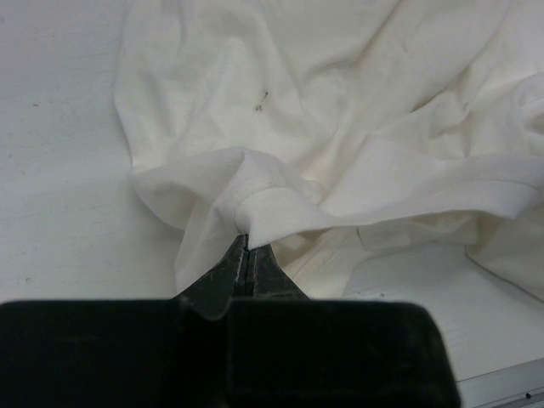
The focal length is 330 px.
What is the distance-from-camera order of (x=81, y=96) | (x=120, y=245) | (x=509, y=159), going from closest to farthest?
1. (x=509, y=159)
2. (x=120, y=245)
3. (x=81, y=96)

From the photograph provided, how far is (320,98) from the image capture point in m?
0.250

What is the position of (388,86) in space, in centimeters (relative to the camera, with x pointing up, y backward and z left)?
(9.1, -25.0, -9.2)

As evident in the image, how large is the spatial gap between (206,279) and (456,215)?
0.620 ft

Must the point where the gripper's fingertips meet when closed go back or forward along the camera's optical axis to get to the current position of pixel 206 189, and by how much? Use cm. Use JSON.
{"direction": "forward", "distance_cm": 3.3}

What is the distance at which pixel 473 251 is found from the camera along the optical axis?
0.248 meters

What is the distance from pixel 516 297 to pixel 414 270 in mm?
81

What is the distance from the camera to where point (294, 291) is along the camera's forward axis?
0.283 ft

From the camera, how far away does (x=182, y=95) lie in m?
0.240

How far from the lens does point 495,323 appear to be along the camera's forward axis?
0.244m

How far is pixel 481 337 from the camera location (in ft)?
0.792

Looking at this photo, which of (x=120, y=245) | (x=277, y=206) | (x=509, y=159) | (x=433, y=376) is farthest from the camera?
(x=120, y=245)

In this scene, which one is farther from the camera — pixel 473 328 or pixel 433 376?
pixel 473 328

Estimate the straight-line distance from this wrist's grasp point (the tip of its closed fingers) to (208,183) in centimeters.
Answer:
4.9

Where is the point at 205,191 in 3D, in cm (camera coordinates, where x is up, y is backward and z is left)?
(0.9, -18.3, 3.3)

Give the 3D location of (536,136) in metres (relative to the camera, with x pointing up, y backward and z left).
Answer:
(0.054, -0.249, -0.205)

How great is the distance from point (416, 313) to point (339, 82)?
0.816 feet

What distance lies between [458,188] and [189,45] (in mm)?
198

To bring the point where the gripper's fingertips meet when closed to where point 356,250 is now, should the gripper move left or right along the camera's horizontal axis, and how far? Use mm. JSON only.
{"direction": "right", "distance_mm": 68}

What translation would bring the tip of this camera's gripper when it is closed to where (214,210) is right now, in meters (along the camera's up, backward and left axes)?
(0.015, -0.012, 0.019)

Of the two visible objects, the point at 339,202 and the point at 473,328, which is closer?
the point at 339,202

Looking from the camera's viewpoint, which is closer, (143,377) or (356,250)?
(143,377)

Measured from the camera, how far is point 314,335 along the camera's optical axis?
0.032 metres

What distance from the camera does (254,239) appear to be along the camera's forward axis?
0.434ft

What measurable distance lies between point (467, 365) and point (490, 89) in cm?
21.7

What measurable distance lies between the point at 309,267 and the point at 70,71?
239mm

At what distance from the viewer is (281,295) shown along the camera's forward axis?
8.3 cm
